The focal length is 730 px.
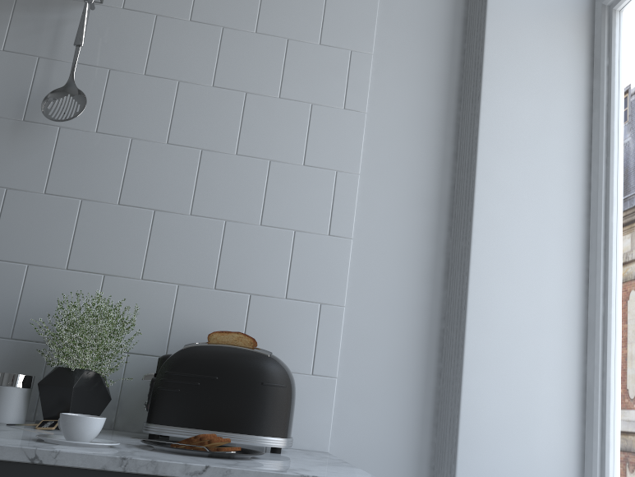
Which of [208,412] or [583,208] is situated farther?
[583,208]

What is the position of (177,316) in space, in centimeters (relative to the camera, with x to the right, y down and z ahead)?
(-32, 18, 169)

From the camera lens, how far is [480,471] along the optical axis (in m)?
1.62

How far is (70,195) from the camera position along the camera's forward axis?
5.64ft

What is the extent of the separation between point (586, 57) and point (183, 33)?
1.05 meters

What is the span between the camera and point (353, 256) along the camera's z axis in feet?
5.82

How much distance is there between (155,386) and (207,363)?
0.37 ft

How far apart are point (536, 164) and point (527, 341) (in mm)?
442

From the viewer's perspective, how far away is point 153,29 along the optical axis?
6.01 feet

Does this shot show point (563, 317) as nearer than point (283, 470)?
No

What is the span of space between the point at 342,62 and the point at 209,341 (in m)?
0.81

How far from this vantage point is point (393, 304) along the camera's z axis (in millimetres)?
1761

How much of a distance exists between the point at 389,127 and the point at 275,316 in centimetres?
56

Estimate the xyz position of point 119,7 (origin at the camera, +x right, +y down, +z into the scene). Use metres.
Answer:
(-0.50, -0.58, 1.83)

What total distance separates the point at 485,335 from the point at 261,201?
620mm

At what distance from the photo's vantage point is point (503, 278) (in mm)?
1717

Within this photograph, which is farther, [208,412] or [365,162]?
[365,162]

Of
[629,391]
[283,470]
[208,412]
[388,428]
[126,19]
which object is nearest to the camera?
[283,470]

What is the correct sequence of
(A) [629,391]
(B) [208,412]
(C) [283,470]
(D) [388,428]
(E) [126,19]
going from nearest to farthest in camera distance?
(C) [283,470] < (B) [208,412] < (A) [629,391] < (D) [388,428] < (E) [126,19]

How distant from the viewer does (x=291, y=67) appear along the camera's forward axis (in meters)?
1.86

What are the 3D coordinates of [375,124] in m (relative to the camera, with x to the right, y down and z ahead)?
(0.15, -0.29, 1.86)

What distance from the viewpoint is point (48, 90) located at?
69.5 inches

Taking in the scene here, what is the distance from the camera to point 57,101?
176cm
